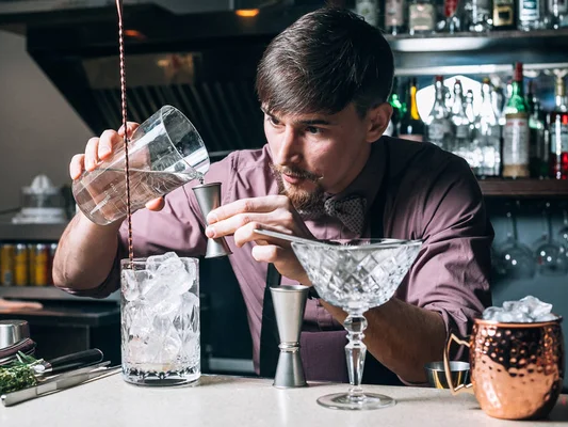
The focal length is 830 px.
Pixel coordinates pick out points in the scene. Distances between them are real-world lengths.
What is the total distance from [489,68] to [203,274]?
1.38 meters

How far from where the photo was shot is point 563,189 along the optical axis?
2.82 meters

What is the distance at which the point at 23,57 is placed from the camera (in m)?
3.92

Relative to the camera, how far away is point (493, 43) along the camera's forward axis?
2882 mm

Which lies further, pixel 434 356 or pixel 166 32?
pixel 166 32

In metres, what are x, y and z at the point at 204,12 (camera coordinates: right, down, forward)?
(-0.31, -0.77, 3.18)

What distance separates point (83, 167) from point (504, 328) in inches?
31.0

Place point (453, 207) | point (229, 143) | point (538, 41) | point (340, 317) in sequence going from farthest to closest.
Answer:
point (229, 143) → point (538, 41) → point (453, 207) → point (340, 317)

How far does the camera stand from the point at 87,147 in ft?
4.74

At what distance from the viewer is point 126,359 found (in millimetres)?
1241

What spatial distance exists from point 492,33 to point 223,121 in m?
1.19

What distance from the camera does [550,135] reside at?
3.00 metres

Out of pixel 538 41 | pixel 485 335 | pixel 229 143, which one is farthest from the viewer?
pixel 229 143

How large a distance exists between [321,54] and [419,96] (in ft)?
5.08

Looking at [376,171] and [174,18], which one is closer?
[376,171]

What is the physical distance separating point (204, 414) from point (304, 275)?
295 millimetres

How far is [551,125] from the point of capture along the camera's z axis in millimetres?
3015

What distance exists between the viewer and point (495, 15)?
9.54 feet

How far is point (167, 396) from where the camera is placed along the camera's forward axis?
1164 mm

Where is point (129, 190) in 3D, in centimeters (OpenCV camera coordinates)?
(-25, -4, 135)

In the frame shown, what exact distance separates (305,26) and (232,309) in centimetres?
172

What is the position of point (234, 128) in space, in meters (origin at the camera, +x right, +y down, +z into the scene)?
(-0.21, -0.36, 3.48)
